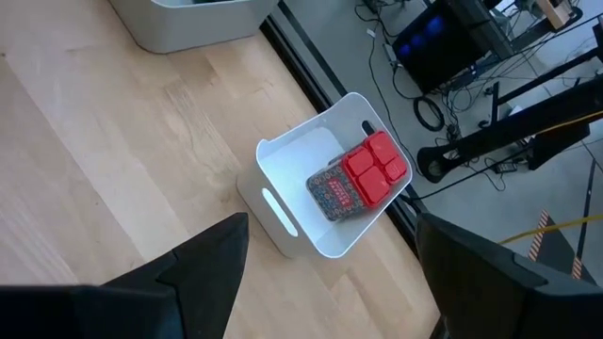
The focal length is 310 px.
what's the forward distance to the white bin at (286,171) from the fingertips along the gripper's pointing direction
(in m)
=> 0.273 m
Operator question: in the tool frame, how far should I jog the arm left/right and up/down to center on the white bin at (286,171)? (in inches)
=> Left by 1.3 in and down by 3.3 in
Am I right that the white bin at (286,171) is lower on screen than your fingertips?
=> No
